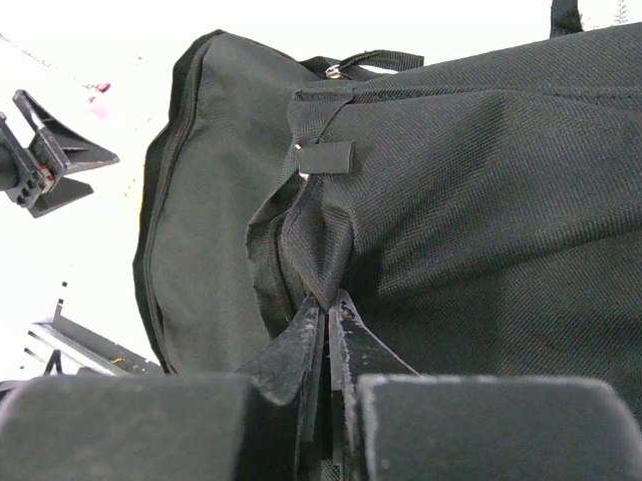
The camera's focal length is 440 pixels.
Seen from the camera, the spot at (61,443) lies at a depth of 0.031 m.
Along the camera's viewing axis, the spot at (632,74) is 0.139 m out.
The spot at (619,308) is at a depth of 0.140 m.
From where the picture was taken, the spot at (508,56) is about 0.158 m away.
